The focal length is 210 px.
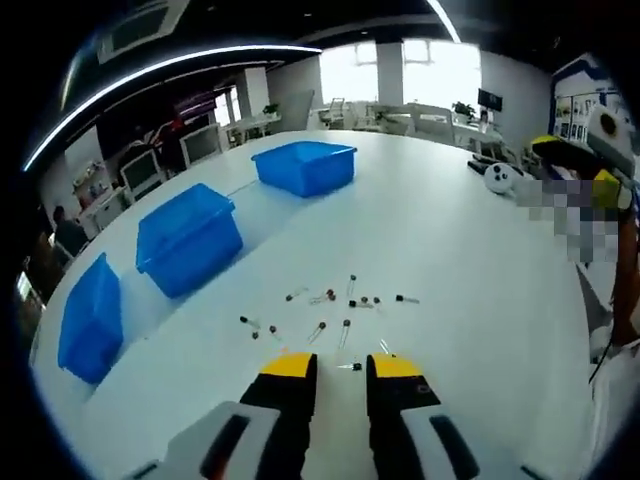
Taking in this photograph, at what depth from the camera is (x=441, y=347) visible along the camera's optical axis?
0.412ft

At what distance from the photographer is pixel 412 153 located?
47.8 centimetres

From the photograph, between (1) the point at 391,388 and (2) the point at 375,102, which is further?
(2) the point at 375,102

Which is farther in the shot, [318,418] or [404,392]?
[318,418]

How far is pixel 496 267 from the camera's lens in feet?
0.565

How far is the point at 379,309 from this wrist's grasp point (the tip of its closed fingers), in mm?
49

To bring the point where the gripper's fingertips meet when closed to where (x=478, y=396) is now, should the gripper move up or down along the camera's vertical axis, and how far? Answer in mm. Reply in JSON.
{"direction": "down", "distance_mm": 39}

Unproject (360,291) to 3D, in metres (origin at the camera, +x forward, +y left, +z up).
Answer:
(0.169, -0.021, -0.026)

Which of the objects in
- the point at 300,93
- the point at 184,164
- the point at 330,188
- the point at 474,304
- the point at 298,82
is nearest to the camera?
the point at 474,304

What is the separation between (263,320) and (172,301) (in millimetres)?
118

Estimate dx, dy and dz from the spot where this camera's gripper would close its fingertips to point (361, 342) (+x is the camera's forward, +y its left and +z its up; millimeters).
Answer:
(12, -21, -6)

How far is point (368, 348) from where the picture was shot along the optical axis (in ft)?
0.437

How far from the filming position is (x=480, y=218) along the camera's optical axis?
0.238m

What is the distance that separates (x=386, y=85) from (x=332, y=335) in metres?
4.979

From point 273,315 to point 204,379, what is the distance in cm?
7.8

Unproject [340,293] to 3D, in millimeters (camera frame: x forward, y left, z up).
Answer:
(170, -4, -27)

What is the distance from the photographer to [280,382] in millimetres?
75

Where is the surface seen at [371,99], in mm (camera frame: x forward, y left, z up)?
(3568, -790, 3498)

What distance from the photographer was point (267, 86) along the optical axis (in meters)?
4.048

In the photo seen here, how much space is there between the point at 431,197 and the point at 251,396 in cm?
31.8

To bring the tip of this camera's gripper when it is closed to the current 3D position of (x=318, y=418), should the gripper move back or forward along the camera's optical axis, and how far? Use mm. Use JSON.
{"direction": "back", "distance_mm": 25}

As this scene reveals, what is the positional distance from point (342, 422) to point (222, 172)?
0.627 m

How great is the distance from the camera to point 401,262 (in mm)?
190

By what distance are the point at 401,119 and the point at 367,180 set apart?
2.011 meters

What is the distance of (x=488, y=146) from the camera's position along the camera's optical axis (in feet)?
4.796

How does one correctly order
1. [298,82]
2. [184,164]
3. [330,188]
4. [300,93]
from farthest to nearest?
[298,82] > [184,164] > [300,93] > [330,188]

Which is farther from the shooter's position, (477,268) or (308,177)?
(308,177)
